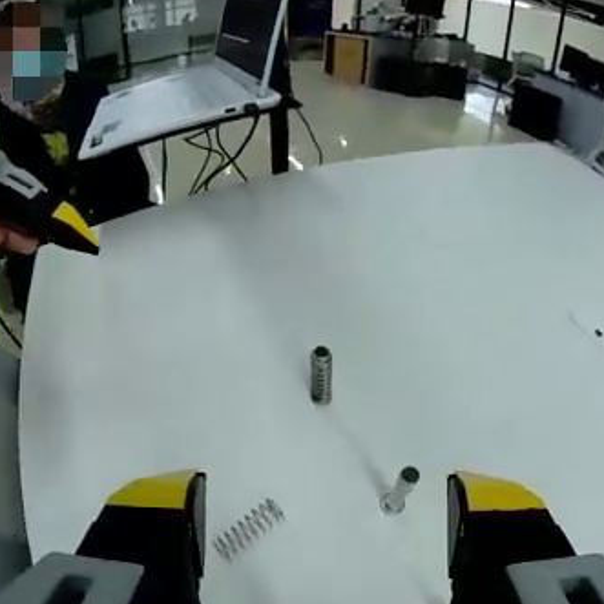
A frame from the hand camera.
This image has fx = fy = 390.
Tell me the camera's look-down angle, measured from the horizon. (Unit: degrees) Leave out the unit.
43
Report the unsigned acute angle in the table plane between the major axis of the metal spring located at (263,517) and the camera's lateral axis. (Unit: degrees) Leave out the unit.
42
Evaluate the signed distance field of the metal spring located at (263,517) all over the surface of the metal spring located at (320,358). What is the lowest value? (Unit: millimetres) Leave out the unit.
88
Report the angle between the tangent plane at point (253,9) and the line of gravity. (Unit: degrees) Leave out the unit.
12
